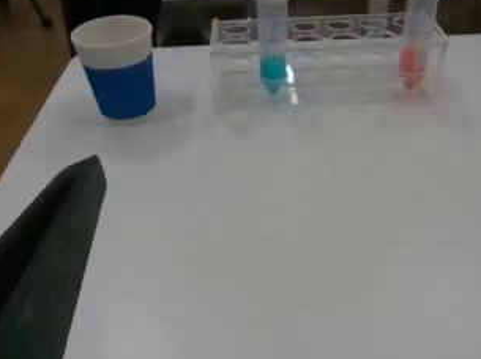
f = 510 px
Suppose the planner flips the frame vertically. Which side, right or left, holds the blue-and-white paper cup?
left
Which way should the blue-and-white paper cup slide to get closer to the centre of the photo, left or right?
right
